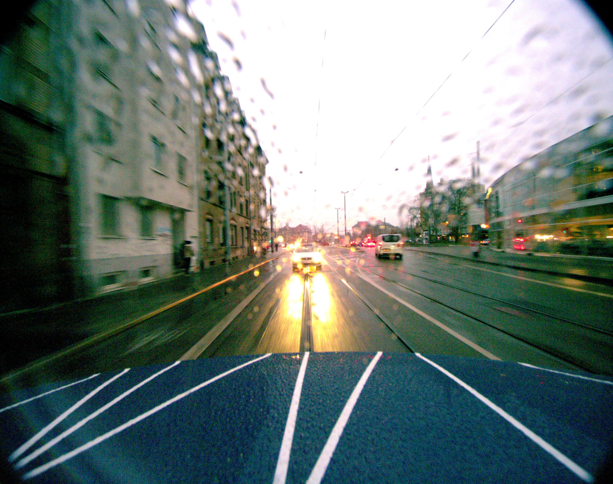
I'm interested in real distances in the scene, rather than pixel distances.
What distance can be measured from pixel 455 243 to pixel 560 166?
146 feet

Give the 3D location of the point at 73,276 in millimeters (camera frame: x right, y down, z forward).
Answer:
(-6816, 945, 6271)

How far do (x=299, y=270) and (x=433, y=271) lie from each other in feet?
22.5

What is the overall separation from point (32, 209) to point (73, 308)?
9.01 feet

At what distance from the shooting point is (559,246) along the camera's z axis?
616 inches

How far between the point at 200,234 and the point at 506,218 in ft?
84.1

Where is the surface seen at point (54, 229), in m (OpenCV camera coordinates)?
(-6.87, -0.40, 5.86)

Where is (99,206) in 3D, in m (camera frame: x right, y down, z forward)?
(-7.03, -1.29, 7.26)

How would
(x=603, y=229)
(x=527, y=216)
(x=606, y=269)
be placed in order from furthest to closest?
(x=603, y=229), (x=527, y=216), (x=606, y=269)

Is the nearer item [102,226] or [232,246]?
[102,226]

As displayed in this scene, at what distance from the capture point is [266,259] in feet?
70.6

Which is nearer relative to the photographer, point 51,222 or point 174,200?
point 51,222

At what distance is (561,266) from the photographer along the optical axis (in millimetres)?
9592

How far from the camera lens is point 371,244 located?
55.3 m

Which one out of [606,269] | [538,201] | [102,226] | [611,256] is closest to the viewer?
[102,226]

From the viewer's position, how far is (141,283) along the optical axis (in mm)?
8862

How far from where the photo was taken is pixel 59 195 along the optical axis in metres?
5.88

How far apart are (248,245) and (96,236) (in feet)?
61.1

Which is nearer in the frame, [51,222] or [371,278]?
[51,222]

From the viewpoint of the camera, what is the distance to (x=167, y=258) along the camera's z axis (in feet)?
34.0

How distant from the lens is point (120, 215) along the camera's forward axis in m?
7.94

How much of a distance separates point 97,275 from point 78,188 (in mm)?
2717

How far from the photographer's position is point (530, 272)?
943cm
